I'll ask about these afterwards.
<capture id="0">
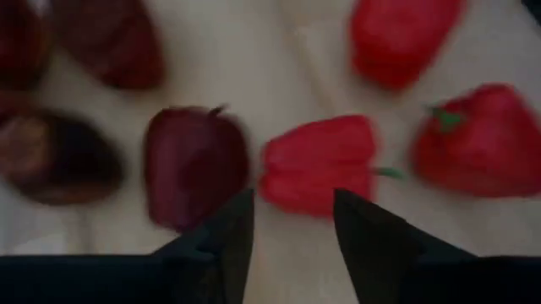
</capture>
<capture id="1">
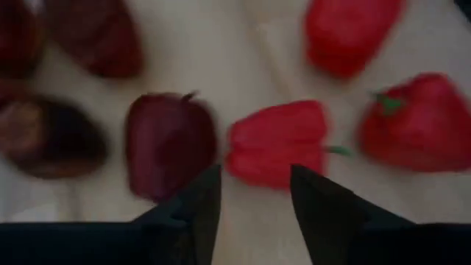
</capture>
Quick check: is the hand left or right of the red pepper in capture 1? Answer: left
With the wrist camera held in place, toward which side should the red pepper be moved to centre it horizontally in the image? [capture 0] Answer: left
